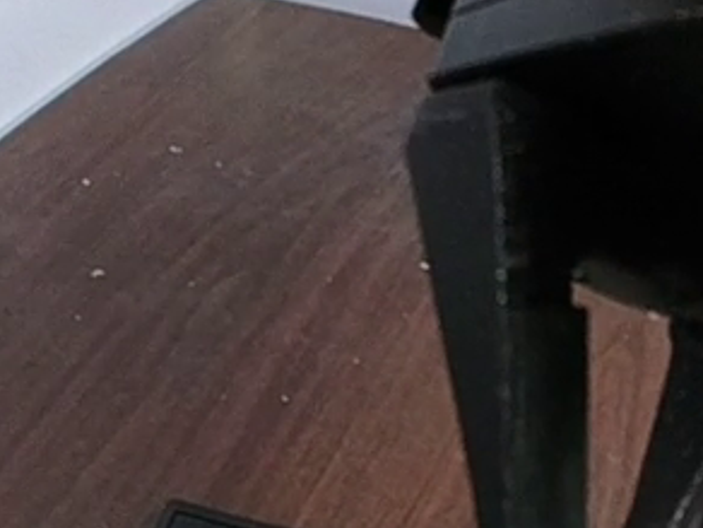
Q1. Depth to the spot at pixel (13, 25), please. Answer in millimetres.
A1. Its depth is about 543 millimetres.

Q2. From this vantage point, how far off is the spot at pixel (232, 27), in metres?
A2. Roughly 0.632 metres from the viewpoint.

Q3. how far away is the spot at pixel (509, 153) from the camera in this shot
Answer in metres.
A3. Looks like 0.081 metres.

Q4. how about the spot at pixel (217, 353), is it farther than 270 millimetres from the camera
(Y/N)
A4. Y

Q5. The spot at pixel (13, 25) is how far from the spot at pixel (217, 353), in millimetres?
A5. It's about 329 millimetres.

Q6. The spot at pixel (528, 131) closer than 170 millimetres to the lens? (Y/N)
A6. Y

